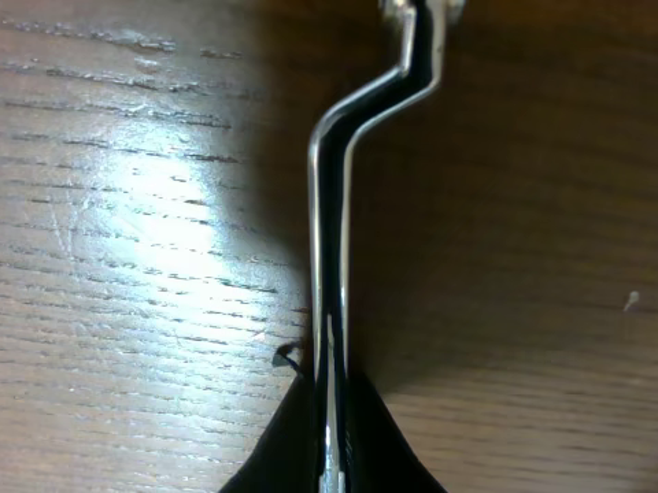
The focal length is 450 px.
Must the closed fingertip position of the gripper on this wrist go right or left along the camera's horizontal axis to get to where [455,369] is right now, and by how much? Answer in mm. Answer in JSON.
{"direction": "right", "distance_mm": 27}

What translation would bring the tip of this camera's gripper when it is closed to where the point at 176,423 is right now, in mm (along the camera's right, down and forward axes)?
(-35, 7, 9)

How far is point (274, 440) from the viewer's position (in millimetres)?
64

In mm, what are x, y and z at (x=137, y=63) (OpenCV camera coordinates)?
(-26, -25, 60)

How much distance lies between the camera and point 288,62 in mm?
60

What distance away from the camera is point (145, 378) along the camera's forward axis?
95 millimetres

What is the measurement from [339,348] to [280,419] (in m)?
0.022

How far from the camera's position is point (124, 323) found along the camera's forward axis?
0.087m

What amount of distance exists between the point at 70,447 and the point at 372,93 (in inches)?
4.37

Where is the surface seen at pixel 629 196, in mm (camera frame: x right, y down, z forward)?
(48, -8, 70)

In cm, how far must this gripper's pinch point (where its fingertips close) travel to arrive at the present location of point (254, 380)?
1.7

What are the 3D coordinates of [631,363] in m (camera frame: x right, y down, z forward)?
(0.062, 0.024, 0.091)

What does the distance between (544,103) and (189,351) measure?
0.078 metres

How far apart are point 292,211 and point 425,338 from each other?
0.038 m

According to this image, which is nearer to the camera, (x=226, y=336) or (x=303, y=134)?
(x=303, y=134)

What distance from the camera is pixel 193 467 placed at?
114 mm

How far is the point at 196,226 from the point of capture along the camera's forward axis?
0.244 feet

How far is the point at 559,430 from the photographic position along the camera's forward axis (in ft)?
0.339

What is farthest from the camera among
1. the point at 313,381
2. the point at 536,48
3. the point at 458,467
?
the point at 458,467

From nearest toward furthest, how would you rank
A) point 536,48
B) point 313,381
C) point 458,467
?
1. point 536,48
2. point 313,381
3. point 458,467

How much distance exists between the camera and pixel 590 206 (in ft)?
0.234

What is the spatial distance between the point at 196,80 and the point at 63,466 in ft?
0.357

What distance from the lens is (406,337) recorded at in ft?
0.288

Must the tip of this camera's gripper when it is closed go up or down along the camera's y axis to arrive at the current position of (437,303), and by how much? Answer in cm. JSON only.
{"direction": "up", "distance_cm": 2.4}

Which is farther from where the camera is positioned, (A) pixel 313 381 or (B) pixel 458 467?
(B) pixel 458 467

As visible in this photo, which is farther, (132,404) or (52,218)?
(132,404)

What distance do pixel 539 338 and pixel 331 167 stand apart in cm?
5.5
